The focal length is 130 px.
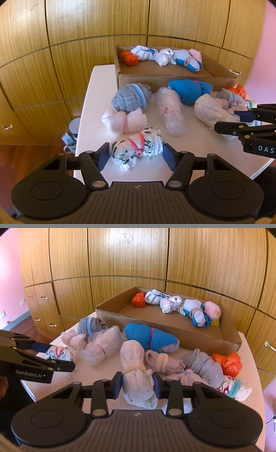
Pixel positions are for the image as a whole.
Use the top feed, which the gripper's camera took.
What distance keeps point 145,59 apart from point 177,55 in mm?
101

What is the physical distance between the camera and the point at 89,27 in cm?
29.3

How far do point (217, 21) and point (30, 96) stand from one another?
33.07 inches

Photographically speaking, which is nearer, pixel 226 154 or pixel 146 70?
pixel 226 154

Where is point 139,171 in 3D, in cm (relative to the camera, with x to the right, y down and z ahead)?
(0.0, 7.0, 15.4)

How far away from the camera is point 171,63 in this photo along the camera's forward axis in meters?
0.374

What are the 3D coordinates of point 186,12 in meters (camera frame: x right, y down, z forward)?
(0.158, -0.341, 0.298)

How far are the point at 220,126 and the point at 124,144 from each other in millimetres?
147

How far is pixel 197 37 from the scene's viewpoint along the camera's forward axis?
1.211 ft

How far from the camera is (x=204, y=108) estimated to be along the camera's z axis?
0.633ft

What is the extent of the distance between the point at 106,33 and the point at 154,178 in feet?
1.282

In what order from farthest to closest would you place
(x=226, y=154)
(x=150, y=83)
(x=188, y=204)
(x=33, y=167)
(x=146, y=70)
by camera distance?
1. (x=33, y=167)
2. (x=146, y=70)
3. (x=150, y=83)
4. (x=226, y=154)
5. (x=188, y=204)

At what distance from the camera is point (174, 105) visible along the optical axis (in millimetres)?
192

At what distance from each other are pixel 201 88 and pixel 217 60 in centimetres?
37.8

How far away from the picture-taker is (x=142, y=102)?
0.179 metres

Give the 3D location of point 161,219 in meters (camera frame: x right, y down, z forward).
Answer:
(0.009, 0.041, 0.038)

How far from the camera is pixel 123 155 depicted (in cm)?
12.7

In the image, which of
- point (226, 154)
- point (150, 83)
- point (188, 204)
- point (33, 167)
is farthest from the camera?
point (33, 167)

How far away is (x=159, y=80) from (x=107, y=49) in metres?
0.241

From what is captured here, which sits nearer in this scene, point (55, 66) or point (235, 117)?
point (235, 117)

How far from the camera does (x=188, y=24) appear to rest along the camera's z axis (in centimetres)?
33.0

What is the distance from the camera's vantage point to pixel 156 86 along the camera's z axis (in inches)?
9.33

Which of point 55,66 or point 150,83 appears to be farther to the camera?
point 55,66
